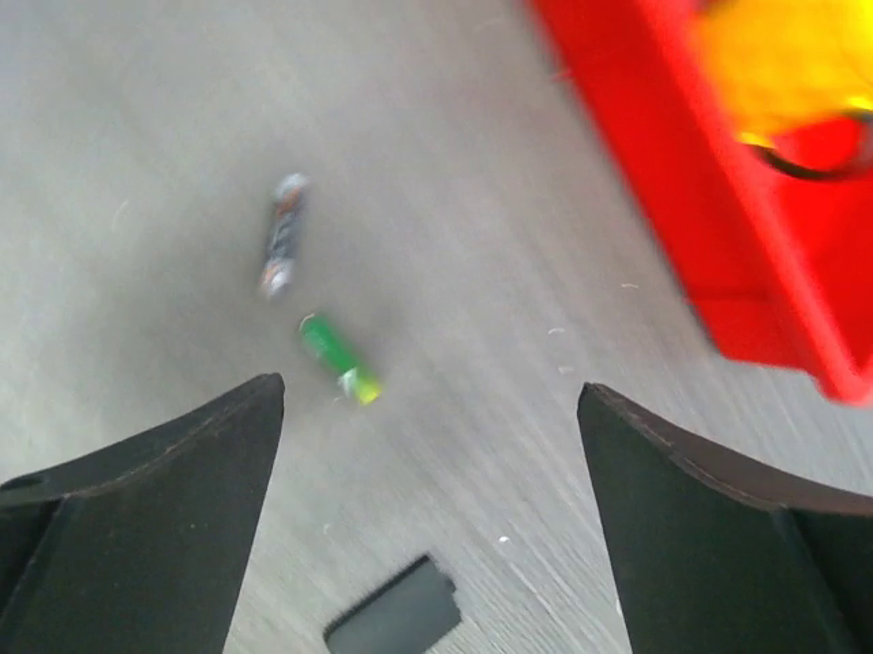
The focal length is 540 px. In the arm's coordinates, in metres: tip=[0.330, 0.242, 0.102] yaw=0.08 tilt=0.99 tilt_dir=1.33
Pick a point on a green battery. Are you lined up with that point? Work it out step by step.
Green battery: at (322, 341)
Spot straight below the gripper: (348, 376)
Error right in the picture ≈ -0.012 m
Error up in the picture ≈ 0.014 m
Picture right, in the arm's axes = (cos(yaw), sin(yaw)) = (cos(0.08), sin(0.08)) = (0.997, 0.080)
Picture up, in the arm's axes = (-sin(yaw), cos(yaw)) = (-0.080, 0.997)
Move = error right × picture right + error up × picture up = -0.012 × (0.997, 0.080) + 0.014 × (-0.080, 0.997) = (-0.013, 0.013) m
Target = tip + move = (0.330, 0.242) + (-0.013, 0.013) = (0.317, 0.255) m
Length of the move = √((-0.013)² + 0.013²) = 0.018 m
Lined up (within 0.02 m)? 0.018 < 0.02, so yes
